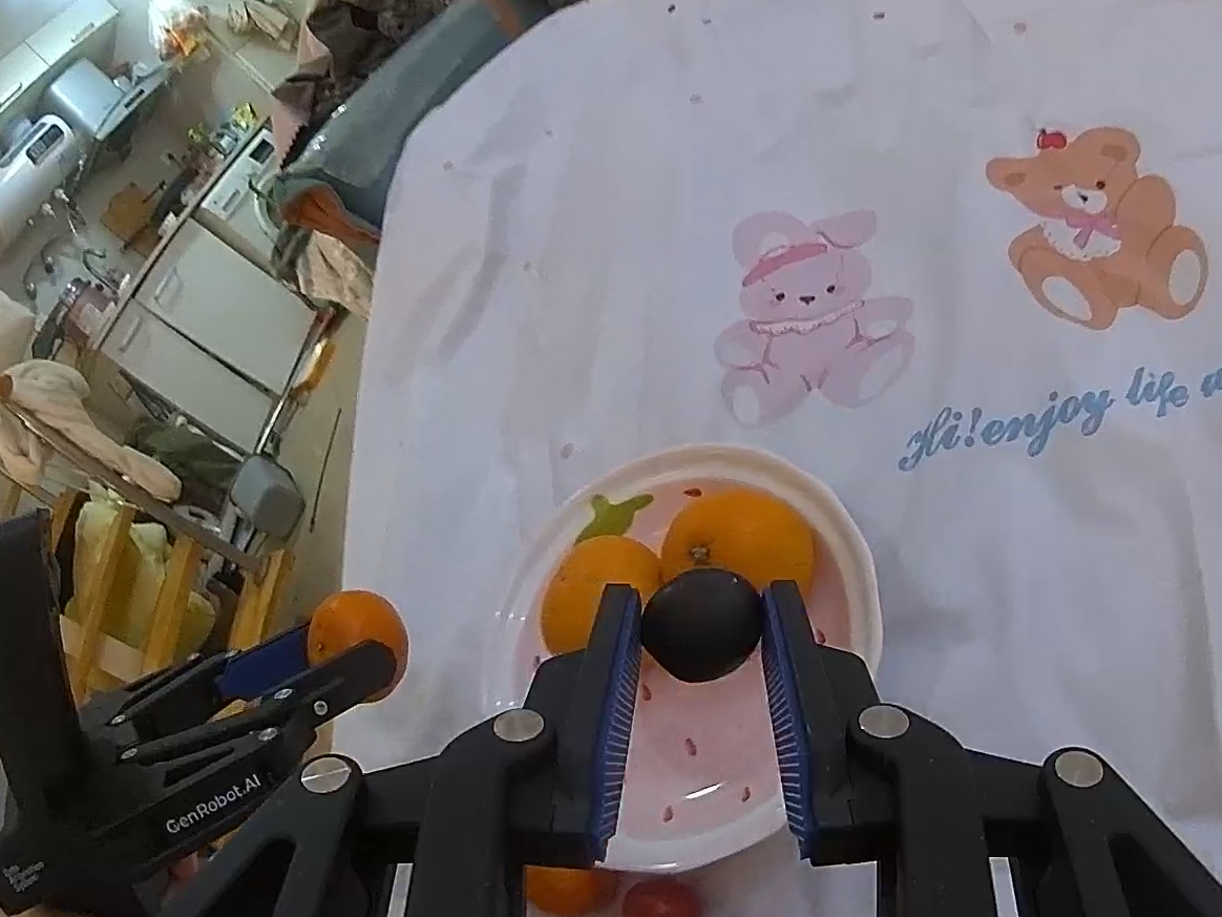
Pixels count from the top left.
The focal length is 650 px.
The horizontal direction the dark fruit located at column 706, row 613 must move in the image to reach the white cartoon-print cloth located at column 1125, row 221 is right.
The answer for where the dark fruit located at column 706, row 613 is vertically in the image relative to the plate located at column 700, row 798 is up.
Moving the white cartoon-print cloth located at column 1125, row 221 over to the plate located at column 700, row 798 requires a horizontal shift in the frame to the left.
